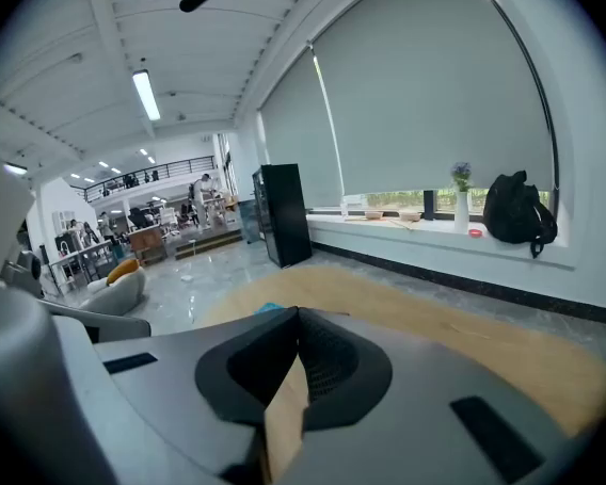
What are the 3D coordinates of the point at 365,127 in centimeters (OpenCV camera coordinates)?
(53.9, -97.6, 112.4)

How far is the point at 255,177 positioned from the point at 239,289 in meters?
1.347

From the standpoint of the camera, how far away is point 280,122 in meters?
2.061

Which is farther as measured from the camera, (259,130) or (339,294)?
(259,130)

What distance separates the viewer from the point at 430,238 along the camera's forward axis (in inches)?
33.64

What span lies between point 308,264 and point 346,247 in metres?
0.413

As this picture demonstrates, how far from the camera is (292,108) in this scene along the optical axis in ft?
5.695

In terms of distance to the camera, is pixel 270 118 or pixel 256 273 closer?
pixel 256 273

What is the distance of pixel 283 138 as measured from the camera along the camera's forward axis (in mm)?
2144

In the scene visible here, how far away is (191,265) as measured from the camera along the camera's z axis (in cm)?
217.5

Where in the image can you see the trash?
(271,307)

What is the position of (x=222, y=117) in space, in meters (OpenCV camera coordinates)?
(-1.840, -2.810, 2.793)

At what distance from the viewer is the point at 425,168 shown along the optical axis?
893 millimetres

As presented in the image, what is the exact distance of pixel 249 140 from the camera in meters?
2.745

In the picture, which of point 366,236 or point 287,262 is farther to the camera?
point 287,262

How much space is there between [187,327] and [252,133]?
313.1cm

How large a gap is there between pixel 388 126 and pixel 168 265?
3594 millimetres

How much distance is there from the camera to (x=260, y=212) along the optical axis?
1.704 m
